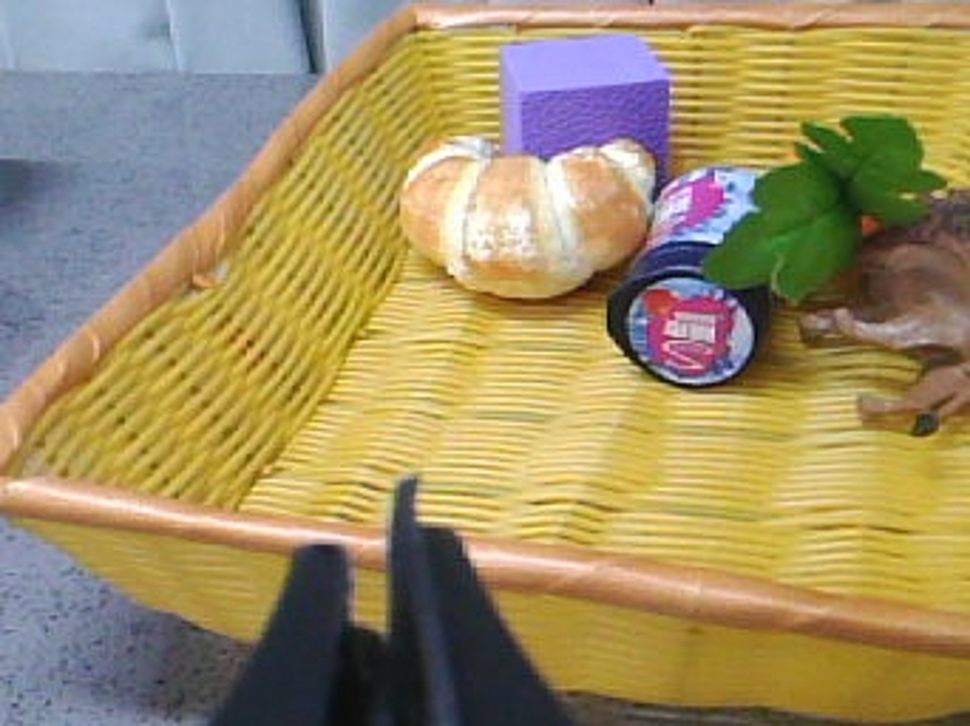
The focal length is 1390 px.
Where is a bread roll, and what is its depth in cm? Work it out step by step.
Location: (523, 225)
Opposite edges: (400, 216), (647, 221)
Size in pixels = sqrt((647 - 400)^2 + (221 - 216)^2) = 247 px
Real size: about 9.4 cm
Depth = focal length * real size / size in pixels = 1390 * 9.4 / 247 = 52.9 cm
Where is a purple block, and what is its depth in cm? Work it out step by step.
Location: (594, 89)
Opposite edges: (503, 106), (667, 106)
Size in pixels = 667 - 503 = 164 px
Real size: about 6.2 cm
Depth = focal length * real size / size in pixels = 1390 * 6.2 / 164 = 52.5 cm
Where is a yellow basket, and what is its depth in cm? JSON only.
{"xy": [960, 585], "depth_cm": 36.8}
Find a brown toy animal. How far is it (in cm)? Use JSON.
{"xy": [920, 302], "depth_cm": 44.6}
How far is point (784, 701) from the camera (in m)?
0.320
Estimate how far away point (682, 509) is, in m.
0.408
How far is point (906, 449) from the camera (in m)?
0.424
